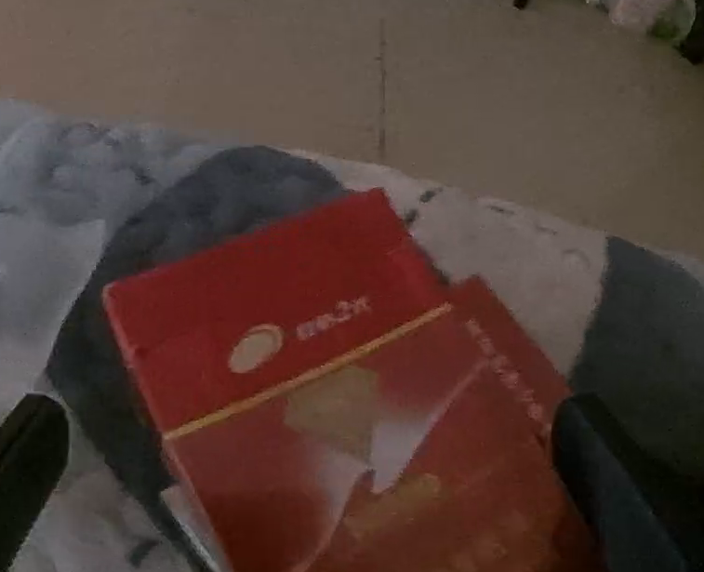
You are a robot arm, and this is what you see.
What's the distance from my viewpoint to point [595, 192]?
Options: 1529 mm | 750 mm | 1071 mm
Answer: 1071 mm
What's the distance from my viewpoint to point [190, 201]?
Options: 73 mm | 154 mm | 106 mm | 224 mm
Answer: 154 mm
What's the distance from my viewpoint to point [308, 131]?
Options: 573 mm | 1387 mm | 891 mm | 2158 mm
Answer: 891 mm
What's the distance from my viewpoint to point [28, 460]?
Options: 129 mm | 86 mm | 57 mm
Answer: 86 mm
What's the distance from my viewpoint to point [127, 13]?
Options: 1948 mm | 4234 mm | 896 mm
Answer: 896 mm
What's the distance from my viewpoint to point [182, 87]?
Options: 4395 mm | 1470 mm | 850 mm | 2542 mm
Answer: 850 mm
